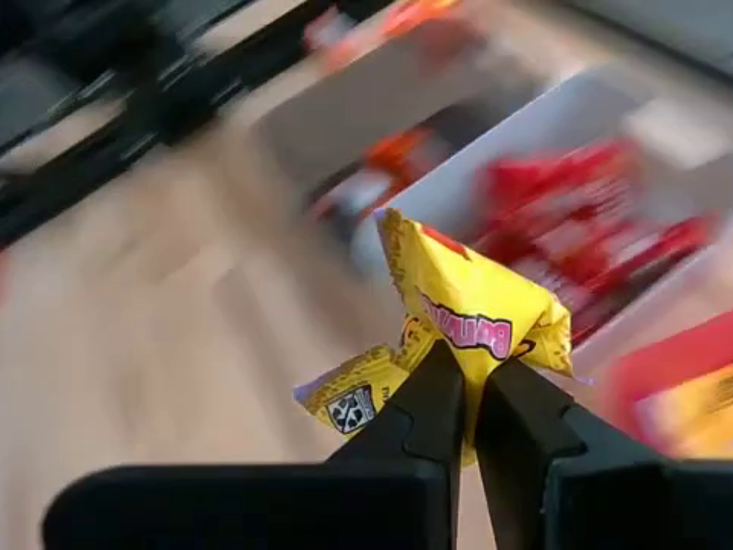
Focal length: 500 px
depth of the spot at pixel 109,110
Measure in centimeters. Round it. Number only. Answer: 65
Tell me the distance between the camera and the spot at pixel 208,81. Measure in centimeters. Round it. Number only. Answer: 56
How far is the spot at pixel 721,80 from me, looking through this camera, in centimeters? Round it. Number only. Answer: 35
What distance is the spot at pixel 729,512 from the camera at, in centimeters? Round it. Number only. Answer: 3
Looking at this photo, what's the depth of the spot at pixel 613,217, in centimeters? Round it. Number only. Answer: 29
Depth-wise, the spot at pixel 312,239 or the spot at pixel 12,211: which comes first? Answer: spot at pixel 312,239
